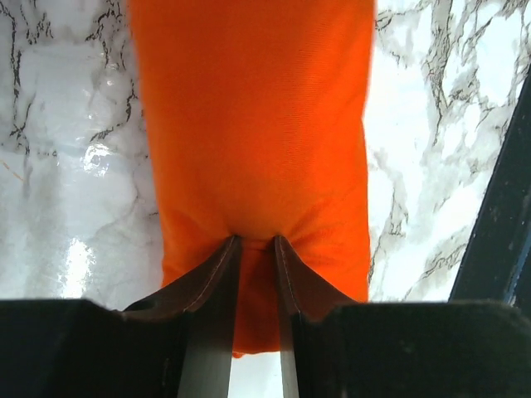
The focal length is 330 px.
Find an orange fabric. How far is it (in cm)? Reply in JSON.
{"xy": [253, 84], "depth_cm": 11.0}
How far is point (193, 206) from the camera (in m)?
0.126
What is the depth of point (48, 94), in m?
0.128
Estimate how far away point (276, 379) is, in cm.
19.7
